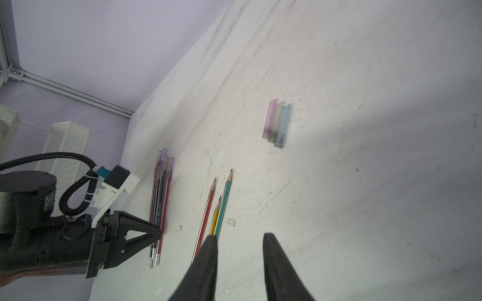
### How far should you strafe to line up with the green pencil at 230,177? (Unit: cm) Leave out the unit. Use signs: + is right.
-1.3

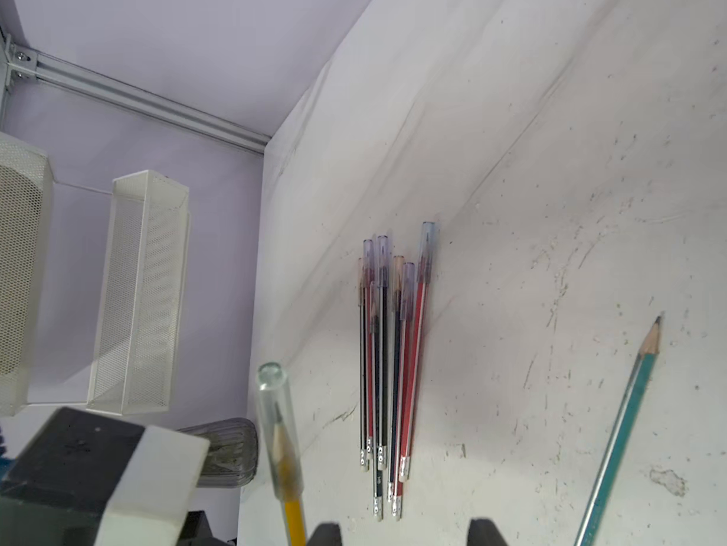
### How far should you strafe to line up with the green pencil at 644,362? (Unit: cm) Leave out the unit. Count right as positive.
+11.1

